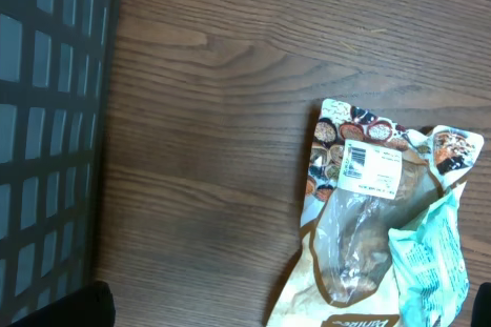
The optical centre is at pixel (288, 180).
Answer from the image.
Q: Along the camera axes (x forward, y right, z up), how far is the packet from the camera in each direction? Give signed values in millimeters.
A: (293, 74, -97)
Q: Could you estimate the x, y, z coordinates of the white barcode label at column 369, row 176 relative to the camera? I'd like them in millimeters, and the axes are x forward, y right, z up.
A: (275, 65, 4)
